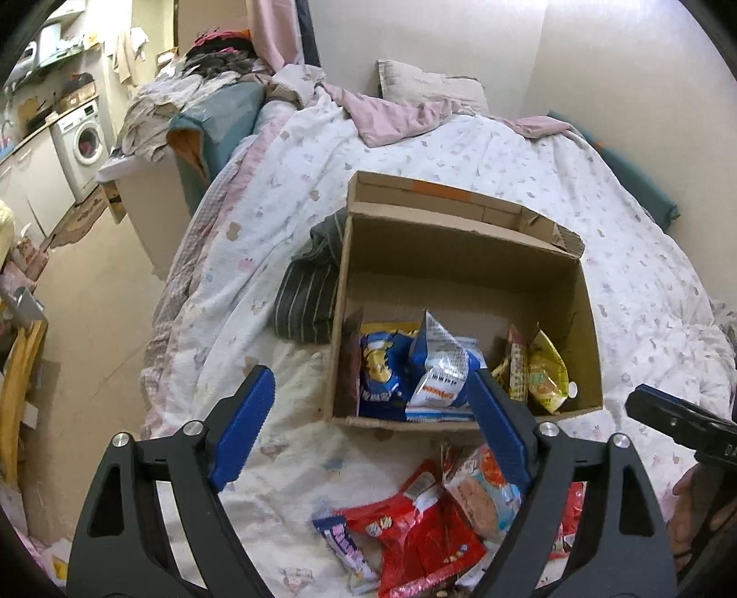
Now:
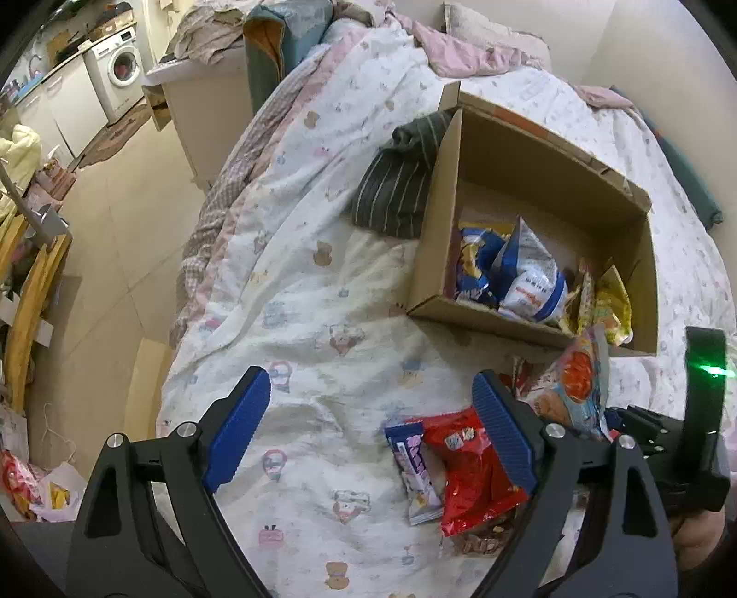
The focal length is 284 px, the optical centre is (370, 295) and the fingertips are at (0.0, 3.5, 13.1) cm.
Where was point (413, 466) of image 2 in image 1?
[341, 550]
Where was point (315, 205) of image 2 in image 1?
[243, 319]
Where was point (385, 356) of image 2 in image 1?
[307, 460]
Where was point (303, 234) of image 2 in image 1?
[233, 350]
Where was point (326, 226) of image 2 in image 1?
[252, 341]
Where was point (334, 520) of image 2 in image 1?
[286, 591]
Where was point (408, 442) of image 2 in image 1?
[334, 531]
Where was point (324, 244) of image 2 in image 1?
[251, 359]
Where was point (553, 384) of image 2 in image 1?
[474, 471]
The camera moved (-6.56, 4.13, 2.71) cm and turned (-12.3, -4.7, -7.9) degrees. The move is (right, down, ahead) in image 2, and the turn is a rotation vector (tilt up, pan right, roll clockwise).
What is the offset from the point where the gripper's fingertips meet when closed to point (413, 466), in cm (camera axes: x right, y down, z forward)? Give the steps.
Match in image 1: (341, 550)
Lens distortion: too large to triangulate
Depth by eye: about 17.8 cm
Right of the camera: about 3.2 cm
Down from the camera: about 12.5 cm
Offset = (right, down, depth) - fingertips = (3.2, 12.5, 17.8) - (0.0, 3.5, 13.1) = (3.2, 9.0, 4.7) cm
If I closed now, would that point be between the fingertips? no
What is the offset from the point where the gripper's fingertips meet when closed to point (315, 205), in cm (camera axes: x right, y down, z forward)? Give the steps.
Match in image 1: (243, 319)
Lens distortion: too large to triangulate
Depth by eye: about 30.2 cm
Right of the camera: about -6.1 cm
Down from the camera: about -10.0 cm
Offset = (right, down, depth) - fingertips = (-6.1, -10.0, 30.2) - (0.0, 3.5, 13.1) = (-6.1, -13.5, 17.1) cm
If I closed now, would that point be between the fingertips? no
